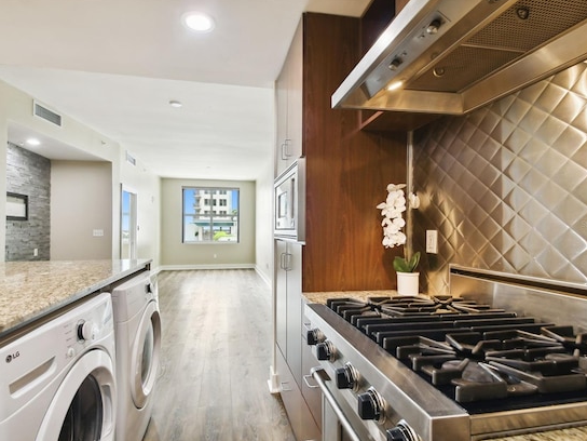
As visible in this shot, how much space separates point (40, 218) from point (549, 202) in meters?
5.66

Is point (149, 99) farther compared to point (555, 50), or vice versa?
point (149, 99)

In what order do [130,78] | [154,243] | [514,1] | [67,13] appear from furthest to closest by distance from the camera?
1. [154,243]
2. [130,78]
3. [67,13]
4. [514,1]

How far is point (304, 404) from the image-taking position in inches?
59.1

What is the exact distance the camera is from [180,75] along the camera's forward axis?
7.19 feet

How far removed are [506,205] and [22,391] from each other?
1654mm

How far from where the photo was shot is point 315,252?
1.61m

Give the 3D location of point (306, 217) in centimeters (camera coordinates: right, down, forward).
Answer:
(7, -1, 161)

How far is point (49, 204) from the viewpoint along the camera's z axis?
177 inches

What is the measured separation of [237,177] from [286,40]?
6.51 meters

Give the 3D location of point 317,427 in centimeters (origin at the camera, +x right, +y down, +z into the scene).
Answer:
(10, 89, 129)

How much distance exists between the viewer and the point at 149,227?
6.85 meters

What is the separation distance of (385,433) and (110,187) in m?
5.27

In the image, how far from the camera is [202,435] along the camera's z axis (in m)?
1.77

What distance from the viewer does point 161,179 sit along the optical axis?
26.7 ft

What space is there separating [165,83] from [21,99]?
5.44ft

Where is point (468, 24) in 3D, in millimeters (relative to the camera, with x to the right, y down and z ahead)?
(441, -497, 801)

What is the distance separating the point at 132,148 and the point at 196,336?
3.60m

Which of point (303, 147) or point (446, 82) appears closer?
point (446, 82)

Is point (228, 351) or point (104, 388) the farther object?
point (228, 351)

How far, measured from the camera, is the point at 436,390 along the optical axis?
0.61 m

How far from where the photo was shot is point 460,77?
1.20 metres

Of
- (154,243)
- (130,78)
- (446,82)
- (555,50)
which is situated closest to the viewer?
(555,50)
